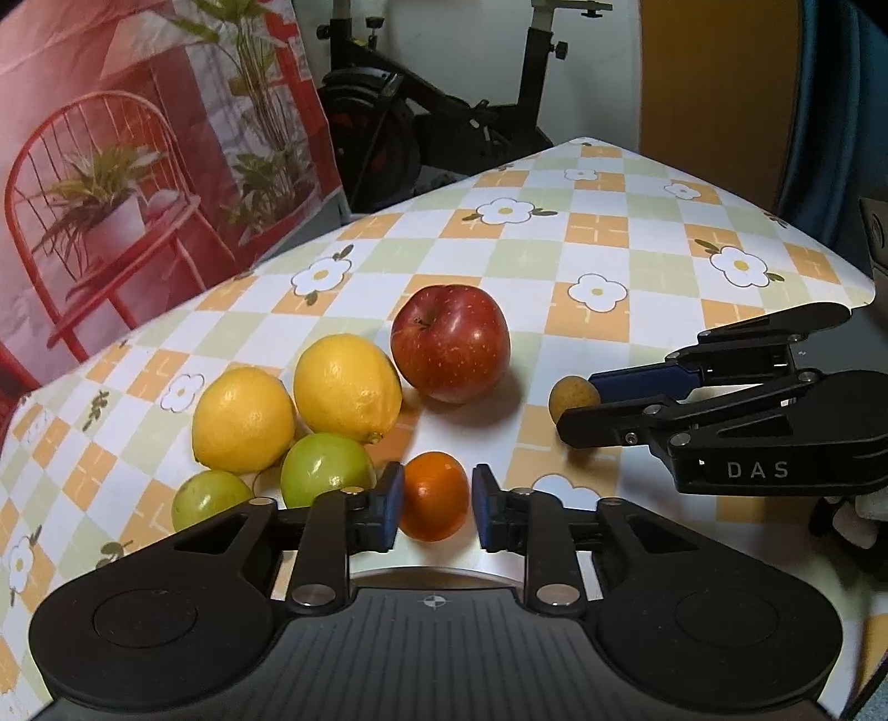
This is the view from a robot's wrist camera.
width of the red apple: 60 mm
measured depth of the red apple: 193 mm
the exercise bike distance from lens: 1140 mm
